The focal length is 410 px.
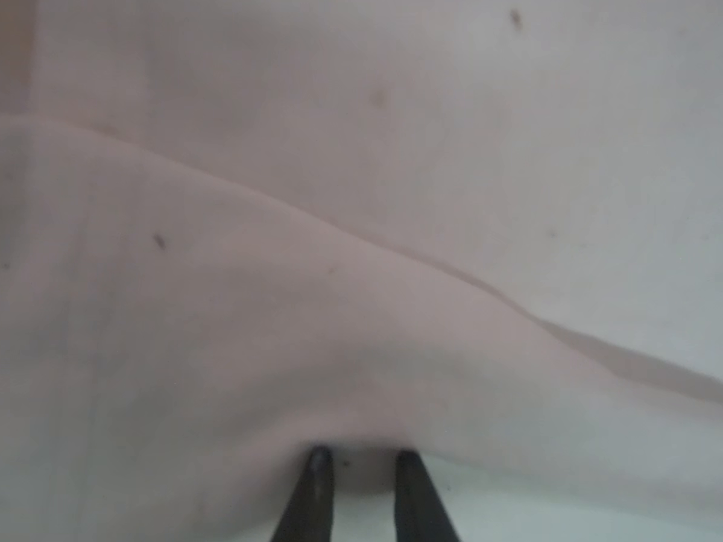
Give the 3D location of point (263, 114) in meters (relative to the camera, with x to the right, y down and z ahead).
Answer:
(-0.016, -0.025, 0.066)

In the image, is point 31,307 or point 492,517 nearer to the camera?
point 31,307

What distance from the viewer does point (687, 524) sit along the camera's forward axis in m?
0.101

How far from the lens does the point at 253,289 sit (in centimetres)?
7.6

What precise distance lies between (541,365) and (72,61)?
0.099 m

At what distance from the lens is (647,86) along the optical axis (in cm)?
6.7

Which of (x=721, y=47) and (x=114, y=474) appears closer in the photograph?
(x=721, y=47)

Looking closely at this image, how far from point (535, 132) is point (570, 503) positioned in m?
0.080

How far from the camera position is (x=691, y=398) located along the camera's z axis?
0.292 ft

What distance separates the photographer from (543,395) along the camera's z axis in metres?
0.088

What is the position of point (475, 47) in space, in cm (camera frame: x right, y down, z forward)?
(1.9, -3.5, 6.4)

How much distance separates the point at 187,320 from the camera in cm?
7.8

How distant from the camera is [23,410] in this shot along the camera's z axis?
0.082m

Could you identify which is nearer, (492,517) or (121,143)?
(121,143)

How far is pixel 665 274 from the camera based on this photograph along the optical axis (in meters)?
0.079

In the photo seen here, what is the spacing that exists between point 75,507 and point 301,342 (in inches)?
2.36

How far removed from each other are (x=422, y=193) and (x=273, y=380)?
45 millimetres

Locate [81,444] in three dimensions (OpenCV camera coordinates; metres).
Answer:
(-0.056, 0.032, 0.085)

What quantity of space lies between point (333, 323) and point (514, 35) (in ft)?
0.187

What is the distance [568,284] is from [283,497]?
7.3 cm

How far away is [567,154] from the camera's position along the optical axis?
7.1cm
